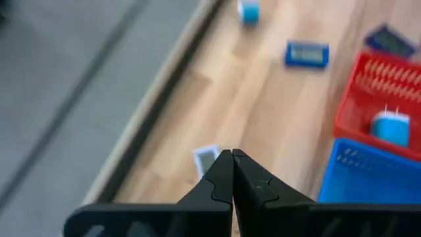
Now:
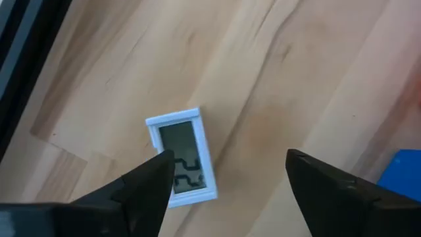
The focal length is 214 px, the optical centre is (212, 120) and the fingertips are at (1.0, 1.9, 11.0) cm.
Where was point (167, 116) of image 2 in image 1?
[204, 148]
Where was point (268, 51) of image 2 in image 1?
[248, 119]
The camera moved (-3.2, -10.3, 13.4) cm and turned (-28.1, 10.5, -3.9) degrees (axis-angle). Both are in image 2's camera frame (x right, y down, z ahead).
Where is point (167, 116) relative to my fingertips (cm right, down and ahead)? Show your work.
Same point in image 1: (204, 148)
Lens distortion: small
Without the rotation = (204, 148) rotated by (28.1, -10.5, 3.9) degrees = (163, 36)
Shift in y = 36 - 116 = -80 px
Pixels from centre = 36 - 120 = -84 px
Depth = (focal length * move down - pixels from centre * move ahead) / shift = (214 * (-10.3) - (-84) * 13.4) / (-80) = (-2204.2 - (-1125.6)) / (-80) = -1078.6 / (-80) = 13.5 cm
Right of the camera = (x - centre x) * depth / focal length = (167 - 212) * 13.5 / 214 = -2.8 cm
Down from the camera = (y - centre y) * depth / focal length = (116 - 120) * 13.5 / 214 = -0.3 cm
From the fingertips = (right, down, depth) - fingertips = (-2.8, -0.3, 13.5) - (1.0, 1.9, 11.0) = (-3.8, -2.2, 2.5) cm
Is that point where the fingertips would close? no
